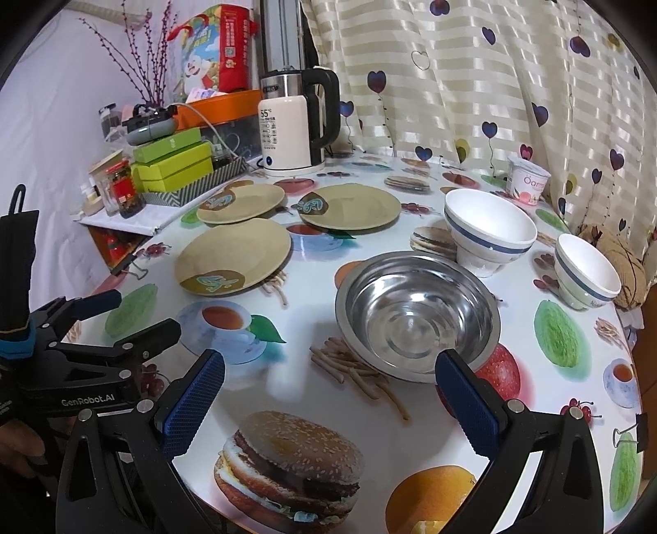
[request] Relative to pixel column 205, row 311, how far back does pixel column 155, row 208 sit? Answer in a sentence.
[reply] Behind pixel column 205, row 311, at a greater camera distance, sits pixel column 155, row 208, by 23.4 centimetres.
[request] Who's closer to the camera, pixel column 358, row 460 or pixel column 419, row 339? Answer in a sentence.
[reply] From the camera's viewpoint, the closer of pixel column 358, row 460 and pixel column 419, row 339 is pixel column 358, row 460.
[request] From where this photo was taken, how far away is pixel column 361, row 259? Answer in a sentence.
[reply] From where the picture was taken, pixel column 361, row 259 is about 28.2 centimetres away.
